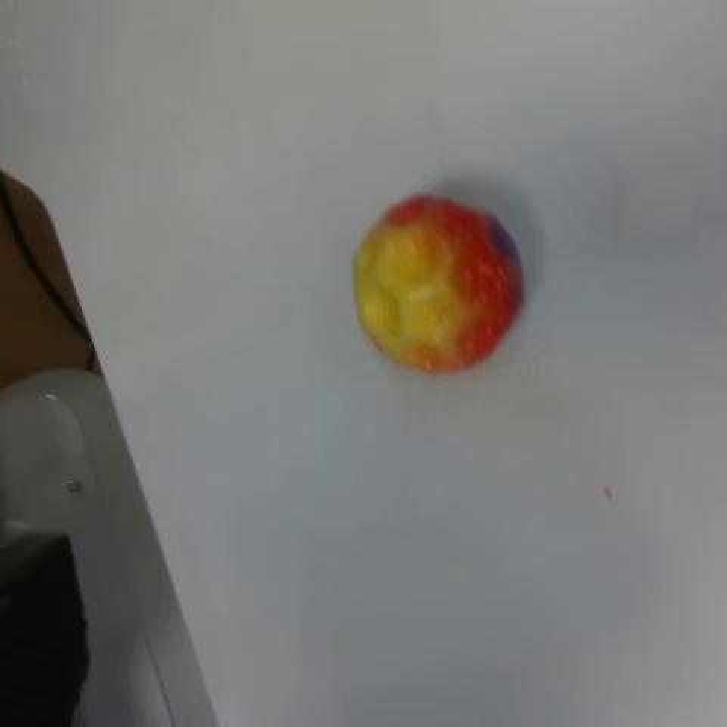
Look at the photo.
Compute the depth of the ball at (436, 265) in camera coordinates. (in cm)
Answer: ~32.9 cm
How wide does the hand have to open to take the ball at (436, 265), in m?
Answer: ~0.064 m
